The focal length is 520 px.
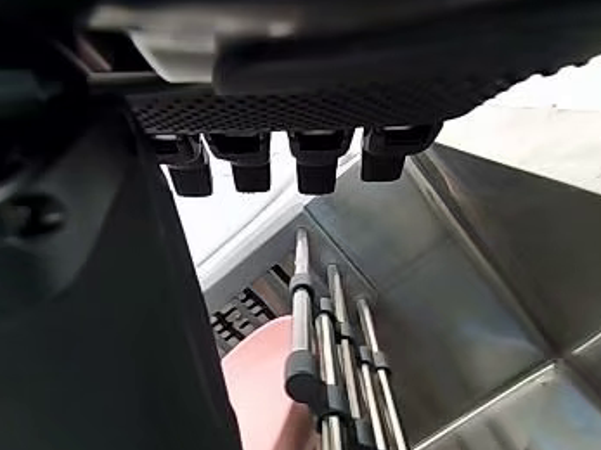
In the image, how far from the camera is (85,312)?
0.050 meters

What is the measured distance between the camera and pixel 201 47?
0.181 ft

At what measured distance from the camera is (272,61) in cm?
5.8

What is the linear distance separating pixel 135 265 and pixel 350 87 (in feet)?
0.116

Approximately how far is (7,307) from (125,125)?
0.024 metres

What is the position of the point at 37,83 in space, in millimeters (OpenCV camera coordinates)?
(-25, -13, 50)

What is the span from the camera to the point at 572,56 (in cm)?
6.0

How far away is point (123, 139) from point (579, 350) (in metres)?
0.374

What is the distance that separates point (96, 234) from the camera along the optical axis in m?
0.051

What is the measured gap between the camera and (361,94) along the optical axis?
7.4cm

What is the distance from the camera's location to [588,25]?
5.5 centimetres

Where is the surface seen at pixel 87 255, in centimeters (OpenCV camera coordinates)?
(-2.1, 0.3, 5.0)

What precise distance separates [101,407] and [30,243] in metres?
0.018

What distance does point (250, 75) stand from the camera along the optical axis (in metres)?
0.060

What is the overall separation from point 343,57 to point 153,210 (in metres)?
0.027

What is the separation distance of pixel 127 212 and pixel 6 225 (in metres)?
0.012

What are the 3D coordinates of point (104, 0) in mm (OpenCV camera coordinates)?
(-17, -19, 47)

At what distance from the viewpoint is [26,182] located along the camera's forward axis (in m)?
0.047
